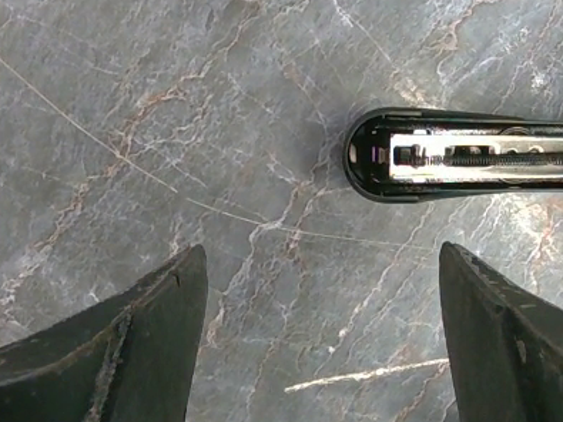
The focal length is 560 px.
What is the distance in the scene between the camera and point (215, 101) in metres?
0.18

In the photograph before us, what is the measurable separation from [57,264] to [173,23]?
3.31 inches

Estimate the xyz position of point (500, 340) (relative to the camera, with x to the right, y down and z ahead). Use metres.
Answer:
(0.038, 0.022, 0.093)

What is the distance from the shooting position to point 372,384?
0.20 metres

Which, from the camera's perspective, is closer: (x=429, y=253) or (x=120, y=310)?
(x=120, y=310)

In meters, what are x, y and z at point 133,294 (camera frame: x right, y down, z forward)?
(-0.029, 0.016, 0.112)

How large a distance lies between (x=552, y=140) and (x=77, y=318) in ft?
0.52

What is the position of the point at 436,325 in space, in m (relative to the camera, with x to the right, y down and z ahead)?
(0.055, 0.041, 0.197)

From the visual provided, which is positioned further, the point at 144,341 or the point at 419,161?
the point at 419,161

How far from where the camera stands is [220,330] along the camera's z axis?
191 mm

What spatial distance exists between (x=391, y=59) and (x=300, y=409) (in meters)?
0.12

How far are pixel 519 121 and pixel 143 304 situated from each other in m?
0.14

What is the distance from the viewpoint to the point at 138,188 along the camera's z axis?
18.2 cm

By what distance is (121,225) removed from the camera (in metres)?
0.18

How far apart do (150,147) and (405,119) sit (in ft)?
0.27

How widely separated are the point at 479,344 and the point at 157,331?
6.2 cm

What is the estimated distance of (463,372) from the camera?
0.12m

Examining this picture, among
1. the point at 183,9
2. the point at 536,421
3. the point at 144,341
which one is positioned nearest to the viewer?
the point at 536,421

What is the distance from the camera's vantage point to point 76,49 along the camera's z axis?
174mm

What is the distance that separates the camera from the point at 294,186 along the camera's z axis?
7.30 inches

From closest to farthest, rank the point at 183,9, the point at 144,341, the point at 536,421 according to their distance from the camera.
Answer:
1. the point at 536,421
2. the point at 144,341
3. the point at 183,9

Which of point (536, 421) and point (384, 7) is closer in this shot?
point (536, 421)

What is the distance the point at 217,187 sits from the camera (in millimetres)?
184
